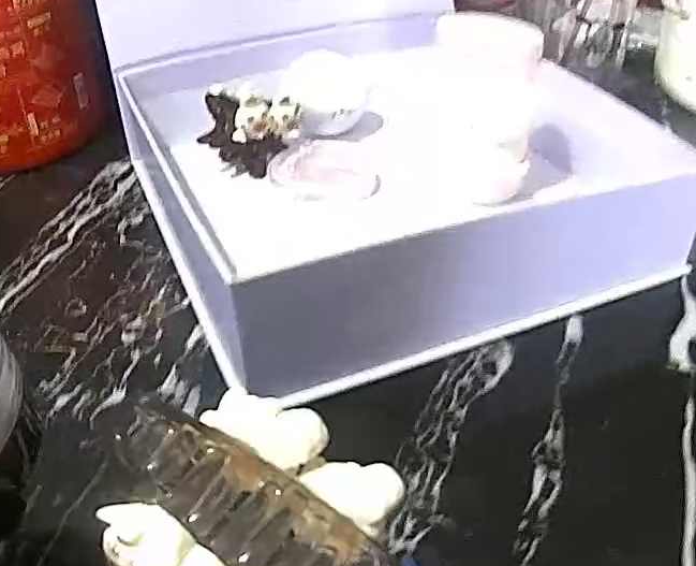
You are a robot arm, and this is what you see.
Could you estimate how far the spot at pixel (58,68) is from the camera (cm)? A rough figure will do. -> Around 36cm
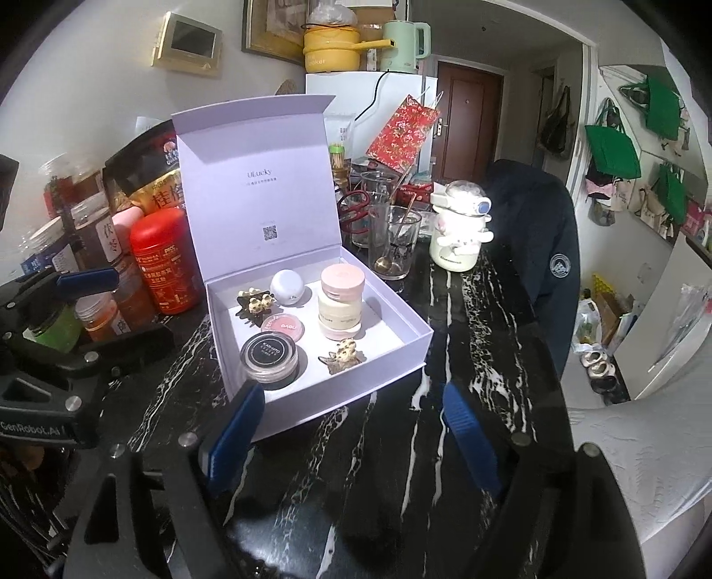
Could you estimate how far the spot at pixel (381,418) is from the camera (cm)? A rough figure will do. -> Around 27cm
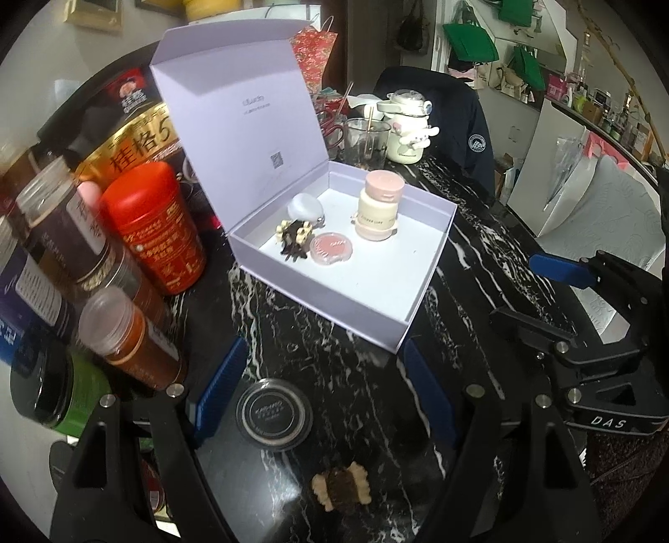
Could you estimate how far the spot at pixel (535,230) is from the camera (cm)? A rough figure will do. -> Around 140cm
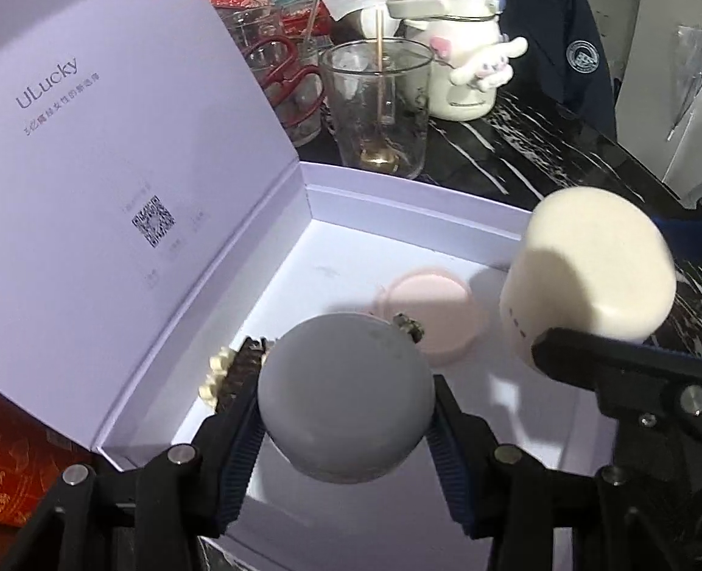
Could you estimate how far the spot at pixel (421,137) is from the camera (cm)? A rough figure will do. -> Around 28cm
